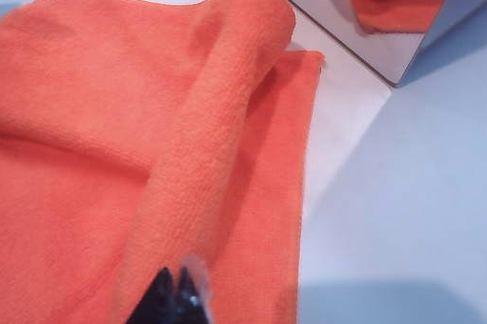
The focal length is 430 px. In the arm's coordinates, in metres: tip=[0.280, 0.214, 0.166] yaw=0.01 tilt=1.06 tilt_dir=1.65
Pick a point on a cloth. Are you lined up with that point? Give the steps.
Cloth: pixel (121, 136)
Going straight down, the gripper lands at: (229, 314)
Offset right in the picture ~ -0.059 m
Offset up in the picture ~ 0.086 m
Picture right, in the arm's axes = (cos(yaw), sin(yaw)) = (cos(0.01), sin(0.01)) = (1.000, 0.010)
Picture up, in the arm's axes = (-sin(yaw), cos(yaw)) = (-0.010, 1.000)
Move = offset right * picture right + offset up * picture up = -0.059 * (1.000, 0.010) + 0.086 * (-0.010, 1.000) = (-0.060, 0.085) m
Goal = tip + move = (0.280, 0.214) + (-0.060, 0.085) = (0.220, 0.299) m
Distance to move = sqrt((-0.060)**2 + 0.085**2) = 0.104 m
Lined up (within 0.02 m)? 0.104 >= 0.02, so no
